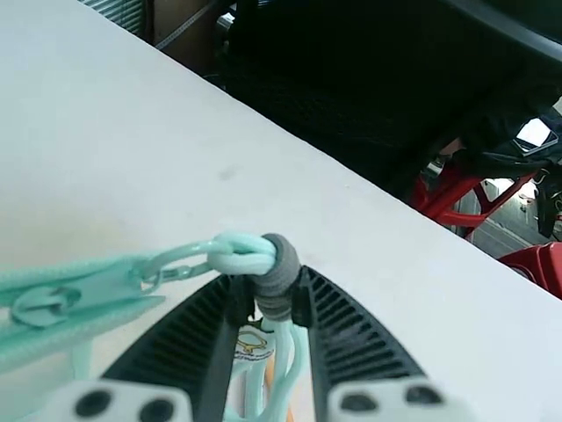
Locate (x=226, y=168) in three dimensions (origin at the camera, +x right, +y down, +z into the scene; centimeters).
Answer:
(-6.0, -4.1, 38.1)

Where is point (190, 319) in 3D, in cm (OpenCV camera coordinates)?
(-2.6, 2.8, 10.4)

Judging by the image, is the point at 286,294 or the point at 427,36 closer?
the point at 286,294

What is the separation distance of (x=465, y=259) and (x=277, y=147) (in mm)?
224

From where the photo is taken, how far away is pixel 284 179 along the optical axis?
1.294 feet

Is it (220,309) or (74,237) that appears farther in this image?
(74,237)

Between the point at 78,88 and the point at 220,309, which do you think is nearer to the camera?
the point at 220,309

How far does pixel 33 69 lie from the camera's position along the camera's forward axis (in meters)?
0.375

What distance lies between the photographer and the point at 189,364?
0.286 feet

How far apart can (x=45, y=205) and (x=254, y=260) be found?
0.254 m

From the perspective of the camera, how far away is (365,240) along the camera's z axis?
38.2cm

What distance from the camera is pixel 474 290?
1.265ft

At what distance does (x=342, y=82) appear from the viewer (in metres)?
0.572

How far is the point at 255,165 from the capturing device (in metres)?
0.393

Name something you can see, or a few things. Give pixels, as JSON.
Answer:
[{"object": "cord", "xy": [232, 249]}]

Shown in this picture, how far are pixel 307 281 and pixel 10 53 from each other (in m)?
0.408

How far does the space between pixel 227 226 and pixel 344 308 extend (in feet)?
0.807

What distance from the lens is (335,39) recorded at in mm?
525
